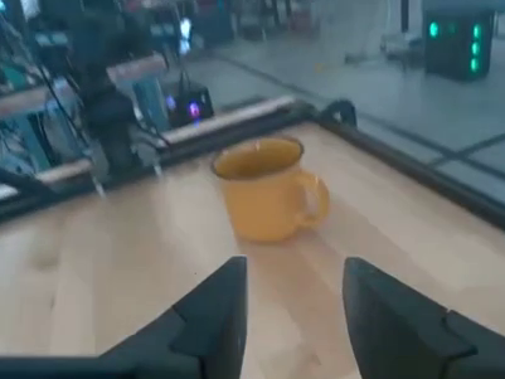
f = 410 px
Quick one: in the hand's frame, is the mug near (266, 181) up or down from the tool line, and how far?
down by 2.4 in
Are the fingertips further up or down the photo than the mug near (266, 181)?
down
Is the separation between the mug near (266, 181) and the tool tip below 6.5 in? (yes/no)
no
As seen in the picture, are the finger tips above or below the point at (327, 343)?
above
